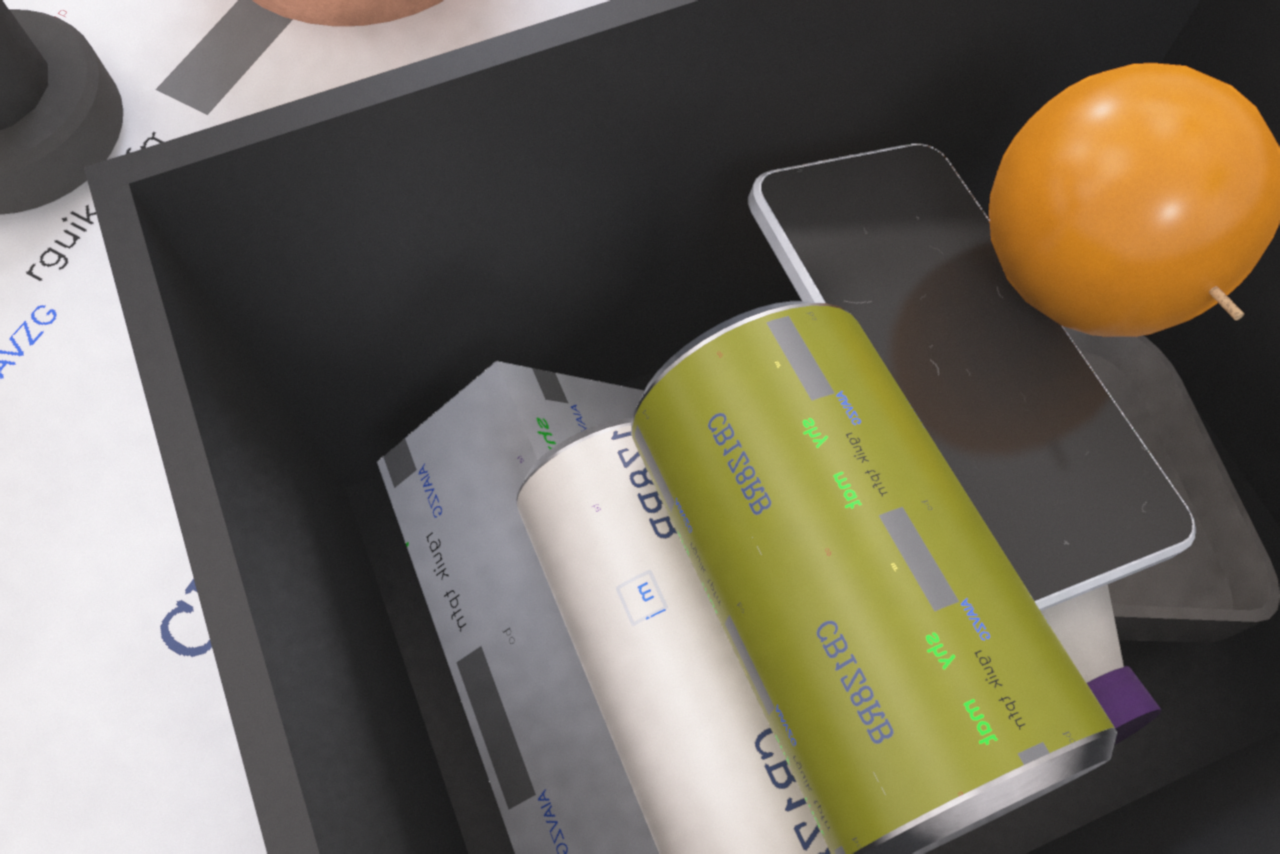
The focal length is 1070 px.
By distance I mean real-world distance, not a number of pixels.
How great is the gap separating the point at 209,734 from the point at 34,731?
0.069m

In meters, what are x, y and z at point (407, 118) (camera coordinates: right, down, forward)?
(-0.061, -0.082, 0.284)

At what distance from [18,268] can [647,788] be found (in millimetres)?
418

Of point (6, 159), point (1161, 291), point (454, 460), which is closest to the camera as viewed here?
point (1161, 291)

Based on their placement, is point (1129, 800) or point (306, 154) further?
point (1129, 800)

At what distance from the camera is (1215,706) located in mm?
429

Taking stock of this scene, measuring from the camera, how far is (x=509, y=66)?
0.927 ft

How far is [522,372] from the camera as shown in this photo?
1.208 feet

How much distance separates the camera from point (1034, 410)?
1.004ft

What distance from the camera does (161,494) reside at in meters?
0.465

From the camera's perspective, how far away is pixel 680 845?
259 millimetres

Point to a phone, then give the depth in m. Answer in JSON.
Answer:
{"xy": [977, 365], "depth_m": 0.310}

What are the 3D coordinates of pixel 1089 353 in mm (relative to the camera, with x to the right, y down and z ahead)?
(191, -31, 456)

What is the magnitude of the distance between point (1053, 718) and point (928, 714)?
0.024 meters

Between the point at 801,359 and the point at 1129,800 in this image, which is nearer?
the point at 801,359

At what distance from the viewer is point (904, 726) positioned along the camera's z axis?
0.211 meters

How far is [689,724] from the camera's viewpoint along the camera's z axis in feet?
0.861

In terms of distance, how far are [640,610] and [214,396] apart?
0.394ft
